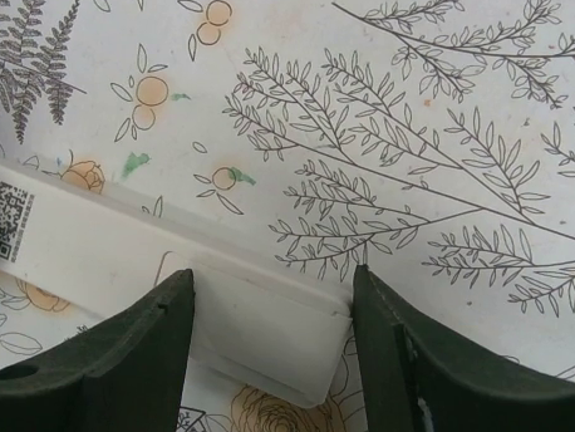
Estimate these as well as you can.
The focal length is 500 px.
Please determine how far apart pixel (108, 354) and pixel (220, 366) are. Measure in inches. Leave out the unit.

2.7

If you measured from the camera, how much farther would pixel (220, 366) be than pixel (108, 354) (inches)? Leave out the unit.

2.6

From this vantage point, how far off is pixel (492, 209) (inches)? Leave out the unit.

6.0

